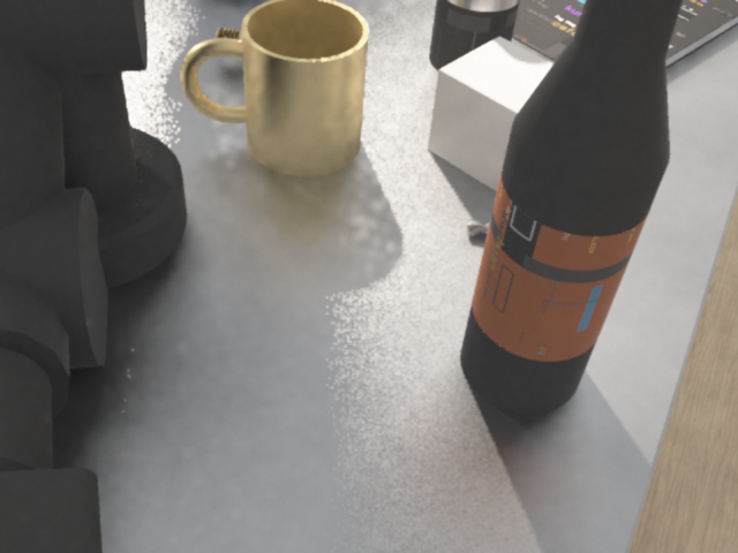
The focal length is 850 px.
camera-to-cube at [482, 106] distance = 48.4 cm.
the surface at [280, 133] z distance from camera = 48.9 cm.
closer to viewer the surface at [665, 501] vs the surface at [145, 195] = The surface at [145, 195].
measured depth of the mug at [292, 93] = 46.8 cm.
